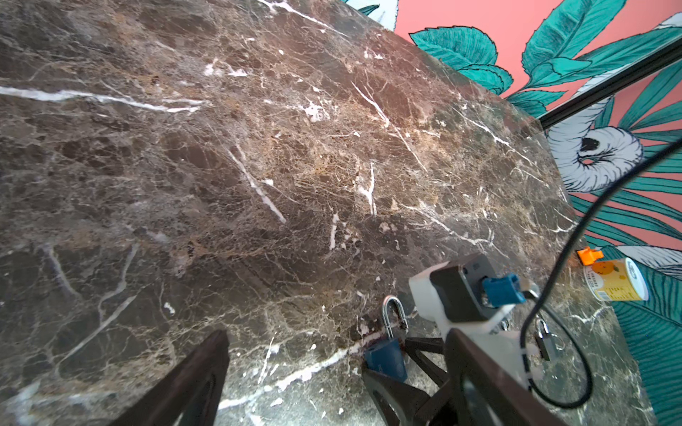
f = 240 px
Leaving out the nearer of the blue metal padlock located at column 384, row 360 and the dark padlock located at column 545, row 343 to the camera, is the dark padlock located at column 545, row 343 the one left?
yes
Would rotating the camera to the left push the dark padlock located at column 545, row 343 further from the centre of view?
yes
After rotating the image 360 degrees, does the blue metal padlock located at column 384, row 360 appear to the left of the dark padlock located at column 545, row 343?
yes
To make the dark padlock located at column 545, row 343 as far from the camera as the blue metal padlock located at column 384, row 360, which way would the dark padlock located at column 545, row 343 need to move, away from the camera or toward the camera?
toward the camera
